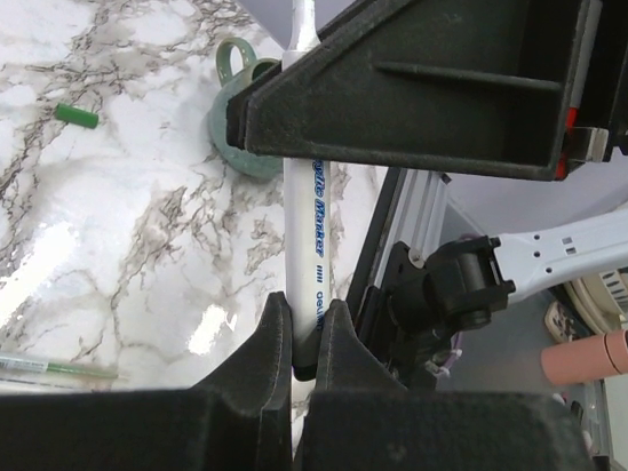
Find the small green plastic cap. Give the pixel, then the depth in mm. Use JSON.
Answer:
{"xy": [78, 114], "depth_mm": 384}

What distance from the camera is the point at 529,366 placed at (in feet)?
2.232

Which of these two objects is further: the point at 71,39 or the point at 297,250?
the point at 71,39

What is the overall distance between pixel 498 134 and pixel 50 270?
32.2cm

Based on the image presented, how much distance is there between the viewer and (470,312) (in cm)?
43.4

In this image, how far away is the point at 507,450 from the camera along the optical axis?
0.030 m

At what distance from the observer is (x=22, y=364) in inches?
11.39

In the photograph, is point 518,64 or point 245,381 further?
point 518,64

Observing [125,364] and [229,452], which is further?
[125,364]

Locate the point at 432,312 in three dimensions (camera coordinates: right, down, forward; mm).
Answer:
(129, 84, 476)

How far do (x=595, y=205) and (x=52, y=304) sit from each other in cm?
75.6

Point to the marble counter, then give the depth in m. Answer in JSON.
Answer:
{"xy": [128, 218], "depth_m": 0.382}

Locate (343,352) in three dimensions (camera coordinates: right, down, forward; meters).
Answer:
(0.006, 0.025, 0.094)

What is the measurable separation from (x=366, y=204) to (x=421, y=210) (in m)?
0.120

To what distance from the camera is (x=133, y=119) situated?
0.426m

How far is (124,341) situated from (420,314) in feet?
0.981

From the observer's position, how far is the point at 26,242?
0.327 metres

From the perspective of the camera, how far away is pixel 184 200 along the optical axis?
1.390 feet

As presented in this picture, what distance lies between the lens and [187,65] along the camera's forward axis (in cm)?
49.7

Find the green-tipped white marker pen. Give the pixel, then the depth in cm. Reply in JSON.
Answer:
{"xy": [309, 218], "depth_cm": 12.0}
